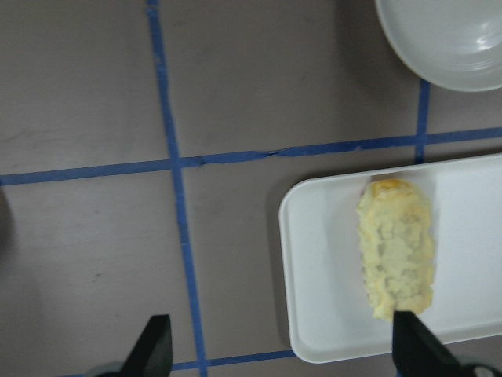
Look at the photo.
Distance from the end of the fingers to the bread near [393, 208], please.
(A) 37.6 cm (B) 6.5 cm (C) 11.6 cm (D) 20.9 cm
-> (D)
whats the distance to the plate near [333, 326] from the gripper fingers
(A) 28.4 cm (B) 16.9 cm
-> (A)
